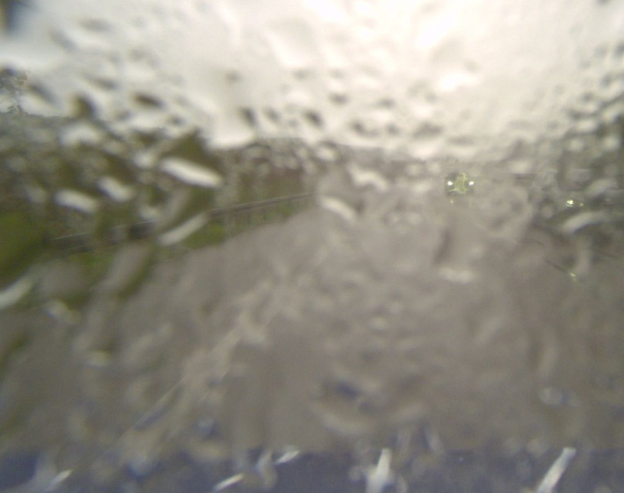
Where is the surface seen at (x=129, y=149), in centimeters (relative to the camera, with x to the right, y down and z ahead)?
(-950, -539, 3015)

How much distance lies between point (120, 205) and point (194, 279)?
1070 centimetres

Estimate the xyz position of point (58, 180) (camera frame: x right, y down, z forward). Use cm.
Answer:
(-778, -220, 1813)

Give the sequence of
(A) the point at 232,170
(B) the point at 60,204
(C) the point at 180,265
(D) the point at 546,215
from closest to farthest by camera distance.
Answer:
(C) the point at 180,265
(D) the point at 546,215
(B) the point at 60,204
(A) the point at 232,170

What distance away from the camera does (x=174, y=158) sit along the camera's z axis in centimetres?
2965

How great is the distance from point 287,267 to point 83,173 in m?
12.5

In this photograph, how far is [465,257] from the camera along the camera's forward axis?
10.3 meters

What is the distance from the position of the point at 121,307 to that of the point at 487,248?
7341mm

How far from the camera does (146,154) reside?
2747 cm

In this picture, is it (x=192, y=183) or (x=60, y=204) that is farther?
(x=192, y=183)

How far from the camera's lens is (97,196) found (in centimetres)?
1855

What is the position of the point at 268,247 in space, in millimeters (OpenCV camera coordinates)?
(-917, -61, 13394)

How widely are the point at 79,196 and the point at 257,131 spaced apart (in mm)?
30557

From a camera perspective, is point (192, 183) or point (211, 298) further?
point (192, 183)

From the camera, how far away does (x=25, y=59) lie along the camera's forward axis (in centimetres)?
1676

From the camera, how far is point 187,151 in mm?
33457

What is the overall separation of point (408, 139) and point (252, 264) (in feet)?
25.4

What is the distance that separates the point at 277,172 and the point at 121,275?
35.6m

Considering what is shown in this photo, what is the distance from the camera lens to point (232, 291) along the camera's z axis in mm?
8338

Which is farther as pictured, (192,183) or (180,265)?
(192,183)

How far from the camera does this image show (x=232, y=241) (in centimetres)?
1517

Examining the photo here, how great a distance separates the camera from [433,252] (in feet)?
36.1

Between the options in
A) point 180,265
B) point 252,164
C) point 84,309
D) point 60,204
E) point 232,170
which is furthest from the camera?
point 252,164
